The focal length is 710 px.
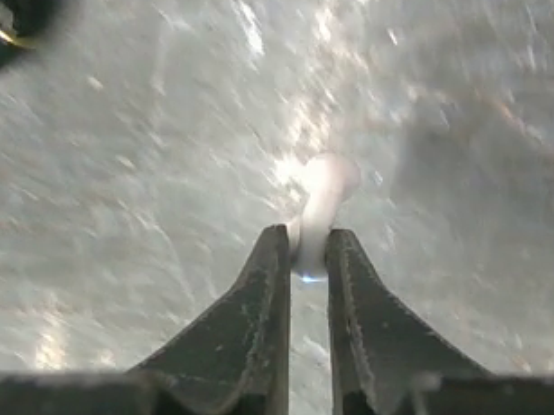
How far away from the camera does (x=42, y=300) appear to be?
0.258 m

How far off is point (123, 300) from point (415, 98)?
0.400 feet

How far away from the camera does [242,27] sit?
194 mm

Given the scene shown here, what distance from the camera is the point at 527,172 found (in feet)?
0.570

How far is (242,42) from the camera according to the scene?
7.69 inches

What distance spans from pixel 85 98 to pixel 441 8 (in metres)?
0.115

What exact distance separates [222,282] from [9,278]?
88mm

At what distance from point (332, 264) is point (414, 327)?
0.135ft

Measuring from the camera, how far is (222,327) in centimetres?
9.5

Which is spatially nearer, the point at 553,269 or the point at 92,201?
the point at 553,269

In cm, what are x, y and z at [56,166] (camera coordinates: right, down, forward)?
(-7.2, -1.4, 23.7)

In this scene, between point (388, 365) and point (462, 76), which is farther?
point (462, 76)

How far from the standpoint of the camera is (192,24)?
7.88 inches

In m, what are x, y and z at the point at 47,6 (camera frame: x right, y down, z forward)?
(-0.069, -0.060, 0.211)

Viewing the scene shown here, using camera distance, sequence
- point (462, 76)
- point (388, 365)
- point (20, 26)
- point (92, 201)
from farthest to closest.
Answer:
point (92, 201), point (20, 26), point (462, 76), point (388, 365)

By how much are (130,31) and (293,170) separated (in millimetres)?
64

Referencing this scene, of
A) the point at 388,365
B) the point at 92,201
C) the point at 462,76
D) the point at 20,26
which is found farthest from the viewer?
the point at 92,201

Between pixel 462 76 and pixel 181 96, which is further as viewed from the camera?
pixel 181 96

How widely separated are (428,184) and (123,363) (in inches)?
5.01

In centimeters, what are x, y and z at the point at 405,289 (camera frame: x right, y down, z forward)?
(3.6, 2.3, 19.8)

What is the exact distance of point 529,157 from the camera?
0.565 ft

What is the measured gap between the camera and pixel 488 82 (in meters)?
0.171

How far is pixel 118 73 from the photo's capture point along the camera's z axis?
0.708ft
